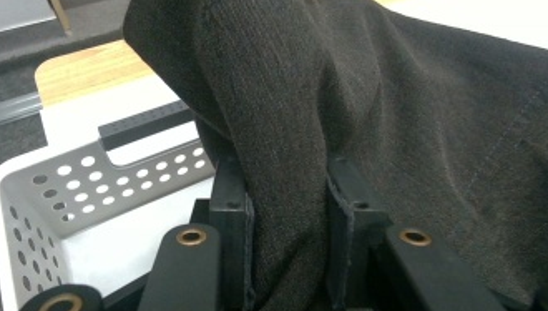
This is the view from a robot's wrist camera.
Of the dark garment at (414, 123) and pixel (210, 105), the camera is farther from the dark garment at (414, 123).
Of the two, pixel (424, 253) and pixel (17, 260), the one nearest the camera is pixel (424, 253).
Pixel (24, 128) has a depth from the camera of 1080 mm.
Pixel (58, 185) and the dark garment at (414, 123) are 215 mm apart.
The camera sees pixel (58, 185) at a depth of 225 mm.
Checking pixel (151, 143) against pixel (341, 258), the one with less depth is pixel (341, 258).
